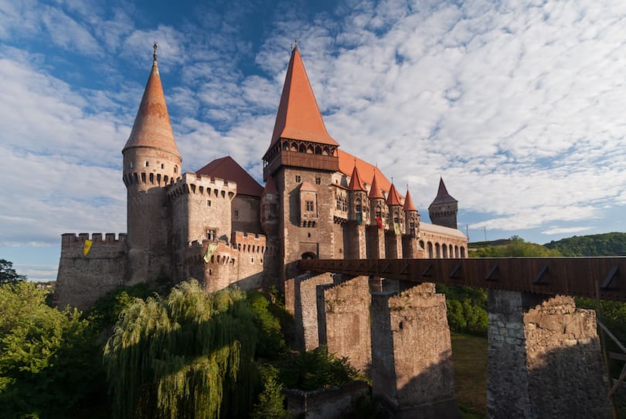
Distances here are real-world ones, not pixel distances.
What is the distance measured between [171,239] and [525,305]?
25.7 metres

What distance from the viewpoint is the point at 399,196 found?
45.4 meters

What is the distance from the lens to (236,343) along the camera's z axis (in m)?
14.6

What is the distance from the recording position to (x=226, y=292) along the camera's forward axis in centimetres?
1683

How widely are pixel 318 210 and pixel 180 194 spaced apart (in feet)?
40.5

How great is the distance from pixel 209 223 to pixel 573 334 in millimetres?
24358

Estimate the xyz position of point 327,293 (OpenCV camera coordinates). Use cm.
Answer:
(87, 508, 2056)

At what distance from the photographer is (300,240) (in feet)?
103

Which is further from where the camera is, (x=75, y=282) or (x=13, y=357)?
(x=75, y=282)

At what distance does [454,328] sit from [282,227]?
892 inches

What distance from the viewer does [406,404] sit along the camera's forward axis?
13.6m

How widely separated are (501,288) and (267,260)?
22.9 meters

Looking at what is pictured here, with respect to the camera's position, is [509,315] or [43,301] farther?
[43,301]

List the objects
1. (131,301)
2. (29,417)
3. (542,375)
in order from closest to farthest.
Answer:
1. (542,375)
2. (29,417)
3. (131,301)

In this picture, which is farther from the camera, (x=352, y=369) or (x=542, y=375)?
(x=352, y=369)

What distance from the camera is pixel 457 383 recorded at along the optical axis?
73.8 ft

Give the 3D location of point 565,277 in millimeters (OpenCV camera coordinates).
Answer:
(6256, 1696, 8422)

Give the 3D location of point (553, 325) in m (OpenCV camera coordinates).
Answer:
(6.73, 3.25, 9.49)

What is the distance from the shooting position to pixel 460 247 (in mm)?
58406

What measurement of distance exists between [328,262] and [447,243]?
37.3m

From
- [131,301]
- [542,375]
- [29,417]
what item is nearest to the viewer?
[542,375]

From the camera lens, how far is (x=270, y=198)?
1258 inches

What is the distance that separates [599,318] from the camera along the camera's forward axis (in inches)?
303
